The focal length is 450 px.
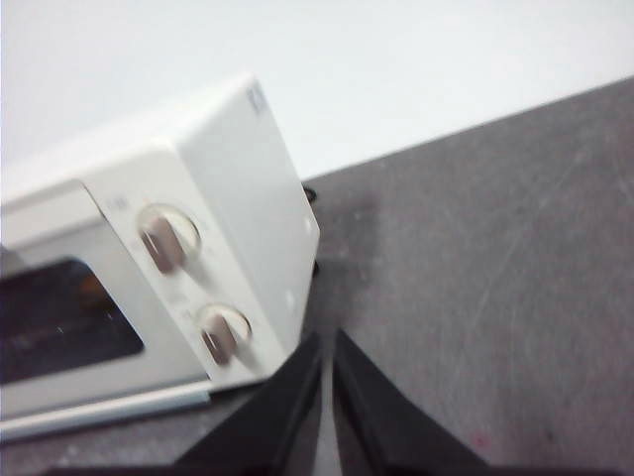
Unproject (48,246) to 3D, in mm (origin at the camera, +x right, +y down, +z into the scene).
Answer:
(-176, 6, 285)

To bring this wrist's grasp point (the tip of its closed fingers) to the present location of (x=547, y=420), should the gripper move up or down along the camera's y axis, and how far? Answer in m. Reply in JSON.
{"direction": "down", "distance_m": 0.075}

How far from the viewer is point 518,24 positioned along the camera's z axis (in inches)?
24.10

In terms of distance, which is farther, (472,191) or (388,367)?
(472,191)

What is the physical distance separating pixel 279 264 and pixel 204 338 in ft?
0.28

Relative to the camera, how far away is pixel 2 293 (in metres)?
0.31

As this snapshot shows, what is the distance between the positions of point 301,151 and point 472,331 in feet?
1.53

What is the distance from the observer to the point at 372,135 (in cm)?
70.5

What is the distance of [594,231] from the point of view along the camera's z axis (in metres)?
0.38

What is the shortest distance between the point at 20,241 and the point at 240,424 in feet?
0.91

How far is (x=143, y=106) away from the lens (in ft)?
2.30

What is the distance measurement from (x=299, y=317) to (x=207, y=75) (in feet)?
1.52

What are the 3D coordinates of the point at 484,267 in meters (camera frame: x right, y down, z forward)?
(0.140, 0.027, 0.391)

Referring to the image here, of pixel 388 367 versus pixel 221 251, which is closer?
pixel 221 251

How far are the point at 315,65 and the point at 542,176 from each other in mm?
351

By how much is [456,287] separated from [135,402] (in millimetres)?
275

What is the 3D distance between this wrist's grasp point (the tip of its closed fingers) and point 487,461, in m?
0.18

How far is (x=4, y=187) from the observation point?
30.5 centimetres

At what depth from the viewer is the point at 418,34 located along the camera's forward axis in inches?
24.59

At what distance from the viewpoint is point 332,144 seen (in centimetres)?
71.5

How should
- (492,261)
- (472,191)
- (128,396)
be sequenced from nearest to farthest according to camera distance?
(128,396) → (492,261) → (472,191)

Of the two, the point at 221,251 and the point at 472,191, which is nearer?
the point at 221,251

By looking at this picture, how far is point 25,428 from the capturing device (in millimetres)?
382

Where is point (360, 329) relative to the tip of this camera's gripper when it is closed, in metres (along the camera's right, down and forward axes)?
(0.029, 0.049, 0.253)

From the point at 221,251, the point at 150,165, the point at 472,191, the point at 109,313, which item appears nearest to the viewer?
the point at 150,165

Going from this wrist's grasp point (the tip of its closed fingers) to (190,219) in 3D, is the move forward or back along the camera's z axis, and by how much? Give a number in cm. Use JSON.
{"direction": "forward", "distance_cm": 14.2}

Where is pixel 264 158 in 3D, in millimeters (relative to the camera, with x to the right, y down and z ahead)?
(-51, -66, 373)
